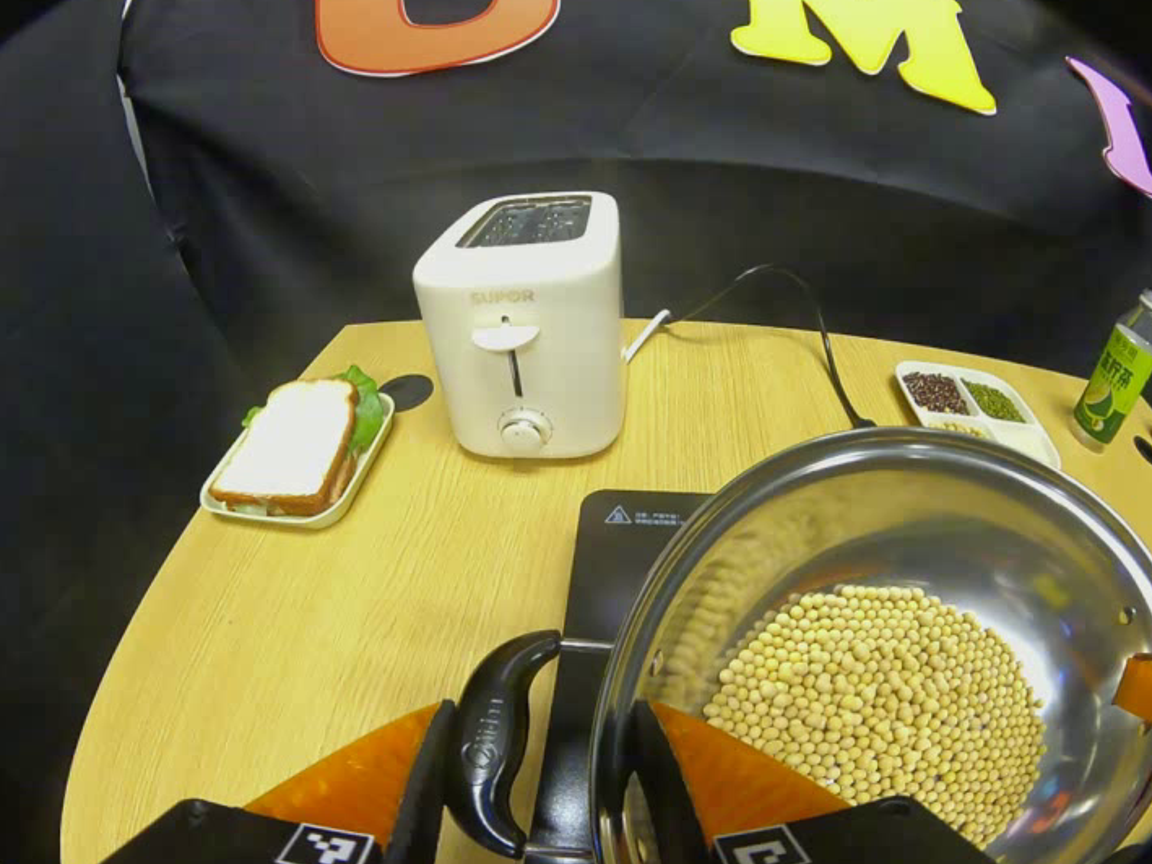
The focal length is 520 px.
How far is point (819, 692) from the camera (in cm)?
16.6
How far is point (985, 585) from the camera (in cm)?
17.8
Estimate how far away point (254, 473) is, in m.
0.31
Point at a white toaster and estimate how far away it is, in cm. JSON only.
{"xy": [519, 276], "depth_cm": 24.7}
